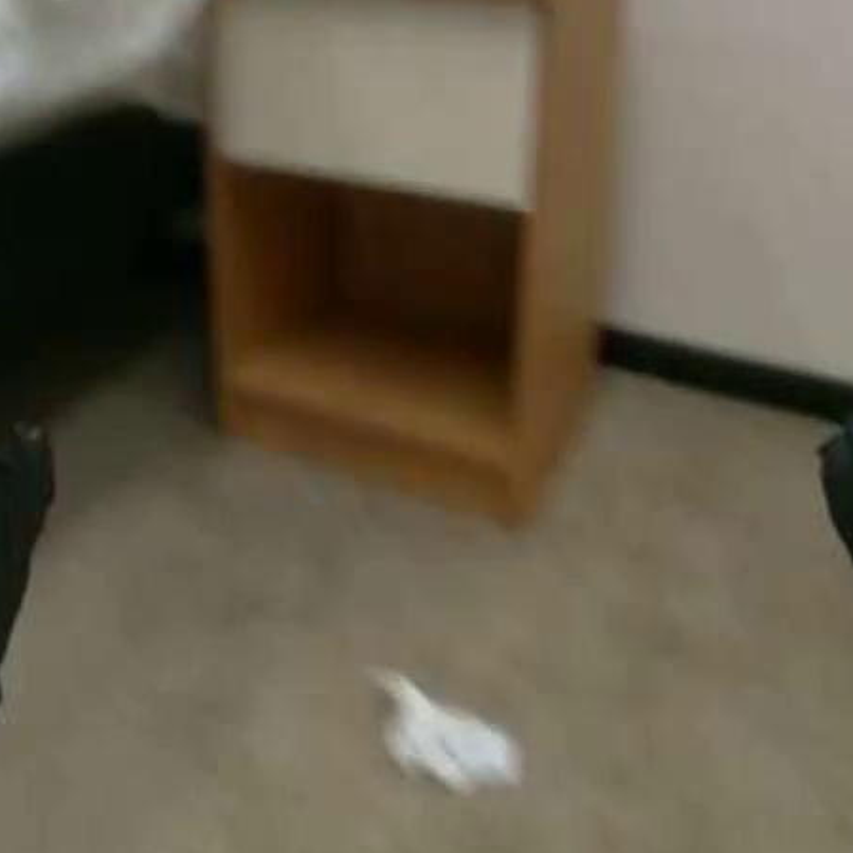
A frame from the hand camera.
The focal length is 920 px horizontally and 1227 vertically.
[request] What is the distance between the camera and the wooden nightstand at <393, 220>?
[reply] roughly 1.295m
[request] Determine the distance from the white tissue at <446, 738> to the wooden nightstand at <393, 220>.
[reply] roughly 0.678m
[request] How long is the white tissue at <446, 738>?
[reply] roughly 0.118m
